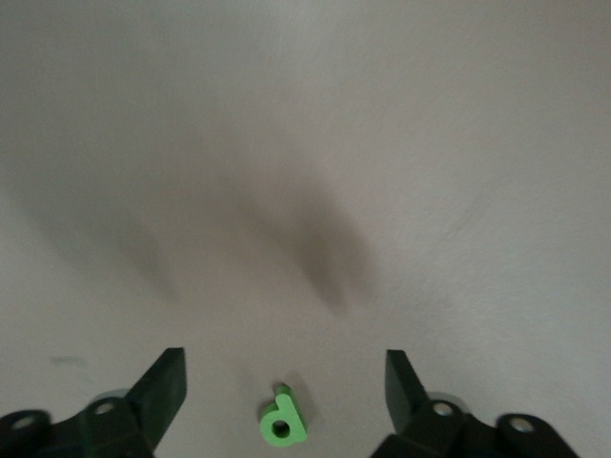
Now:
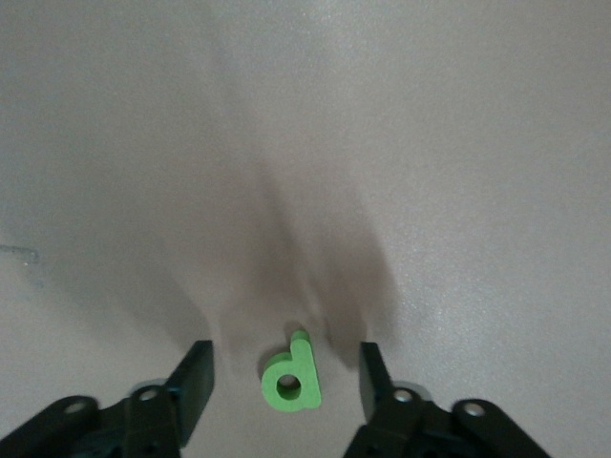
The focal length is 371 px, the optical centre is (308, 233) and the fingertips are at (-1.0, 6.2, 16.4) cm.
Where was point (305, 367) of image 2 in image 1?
[289, 413]
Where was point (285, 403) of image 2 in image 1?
[280, 440]
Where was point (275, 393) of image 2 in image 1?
[271, 434]
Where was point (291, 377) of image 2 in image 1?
[281, 422]
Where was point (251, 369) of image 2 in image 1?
[252, 420]
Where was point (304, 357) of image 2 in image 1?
[287, 406]
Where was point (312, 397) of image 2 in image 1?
[299, 434]
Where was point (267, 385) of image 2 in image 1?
[264, 430]
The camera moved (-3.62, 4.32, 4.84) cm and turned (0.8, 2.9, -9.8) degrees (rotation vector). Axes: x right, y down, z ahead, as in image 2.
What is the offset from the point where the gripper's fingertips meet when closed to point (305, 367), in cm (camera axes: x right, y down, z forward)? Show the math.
Same point in image 1: (289, 413)
Lens distortion: small
Without the rotation = (289, 413) rotated by (-0.8, -2.9, 9.8) degrees = (239, 413)
Shift in x = 239 - 305 = -66 px
Pixels from centre = 239 - 308 = -69 px
Depth = (focal length · move right - pixels from centre · move ahead) / shift = (371 · (-3.62) - (-69) · 4.84) / (-66) = (-1343.02 - (-333.96)) / (-66) = -1009.06 / (-66) = 15.3 cm
Right of the camera = (x - centre x) · depth / focal length = (305 - 308) · 15.3 / 371 = -0.1 cm
Down from the camera = (y - centre y) · depth / focal length = (367 - 233) · 15.3 / 371 = 5.5 cm
Offset = (right, down, depth) - fingertips = (-0.1, 5.5, 15.3) - (-1.0, 6.2, 16.4) = (0.9, -0.7, -1.1) cm
Would closing now pinch that exact spot? yes
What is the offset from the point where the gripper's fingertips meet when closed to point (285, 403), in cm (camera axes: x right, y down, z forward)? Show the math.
Same point in image 1: (280, 440)
Lens distortion: small
Without the rotation = (280, 440) rotated by (-0.8, -2.9, 9.8) degrees = (225, 439)
Shift in x = 225 - 285 = -60 px
Pixels from centre = 225 - 308 = -83 px
Depth = (focal length · move right - pixels from centre · move ahead) / shift = (371 · (-3.62) - (-83) · 4.84) / (-60) = (-1343.02 - (-401.72)) / (-60) = -941.3 / (-60) = 15.7 cm
Right of the camera = (x - centre x) · depth / focal length = (285 - 308) · 15.7 / 371 = -1.0 cm
Down from the camera = (y - centre y) · depth / focal length = (403 - 233) · 15.7 / 371 = 7.2 cm
Offset = (right, down, depth) - fingertips = (-1.0, 7.2, 15.7) - (-1.0, 6.2, 16.4) = (0.0, 1.0, -0.7) cm
Would closing now pinch that exact spot? yes
